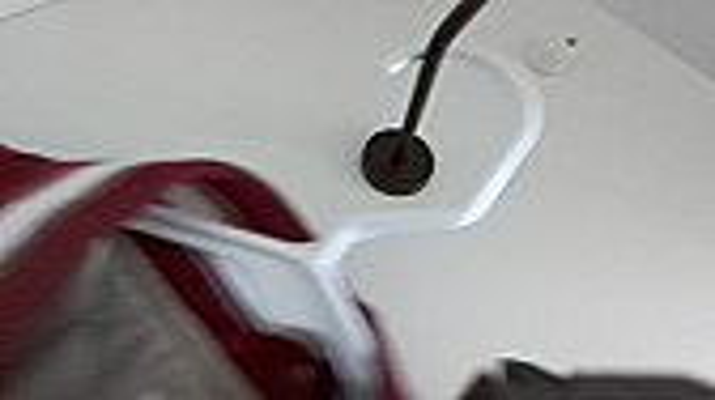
| sensor-to-black peg at (397,159) distance | 23 centimeters. |
| distance camera to the spot at (278,108) | 24 centimeters. |
| the spot at (555,112)/the spot at (563,223) farther from lens | The spot at (555,112). |
| the black peg at (397,159) ↔ the spot at (563,223) distance | 11 centimeters. |
| depth to the spot at (478,151) | 25 centimeters. |
